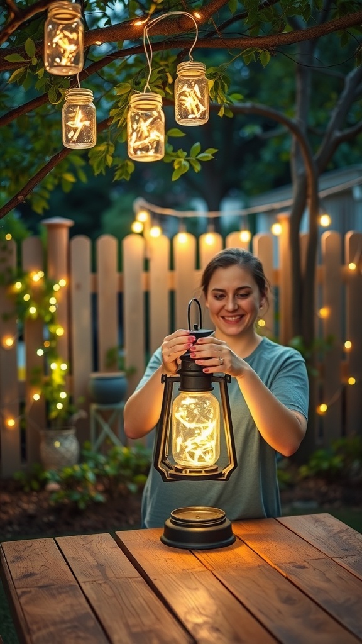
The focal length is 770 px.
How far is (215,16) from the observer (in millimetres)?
5676

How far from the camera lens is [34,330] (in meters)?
5.60

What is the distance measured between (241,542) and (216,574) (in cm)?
29

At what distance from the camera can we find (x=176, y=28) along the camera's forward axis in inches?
87.0

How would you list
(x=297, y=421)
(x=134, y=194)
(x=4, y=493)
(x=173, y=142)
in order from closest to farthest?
(x=297, y=421)
(x=4, y=493)
(x=173, y=142)
(x=134, y=194)

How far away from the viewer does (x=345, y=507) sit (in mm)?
5293

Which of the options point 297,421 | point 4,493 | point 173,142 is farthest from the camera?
point 173,142

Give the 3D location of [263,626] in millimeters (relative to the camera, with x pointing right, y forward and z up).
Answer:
(181, 1696, -669)

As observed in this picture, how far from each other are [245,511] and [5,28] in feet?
5.40

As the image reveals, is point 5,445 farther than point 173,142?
No

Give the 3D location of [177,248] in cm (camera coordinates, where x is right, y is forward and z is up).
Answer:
(-3, 590, 56)

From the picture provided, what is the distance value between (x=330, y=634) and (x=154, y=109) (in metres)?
1.35

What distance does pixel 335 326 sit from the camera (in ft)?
20.1

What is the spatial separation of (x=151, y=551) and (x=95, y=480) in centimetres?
304

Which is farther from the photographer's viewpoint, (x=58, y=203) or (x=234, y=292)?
(x=58, y=203)

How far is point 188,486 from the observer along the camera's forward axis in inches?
105

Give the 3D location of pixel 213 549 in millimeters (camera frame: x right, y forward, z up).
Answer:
(92, 2199, -647)

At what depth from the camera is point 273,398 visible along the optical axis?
2.39 meters

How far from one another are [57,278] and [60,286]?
0.21ft

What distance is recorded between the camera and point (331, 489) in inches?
218

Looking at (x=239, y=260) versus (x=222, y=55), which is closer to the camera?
(x=239, y=260)

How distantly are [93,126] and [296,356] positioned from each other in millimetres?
1086

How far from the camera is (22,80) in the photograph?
2.34 meters
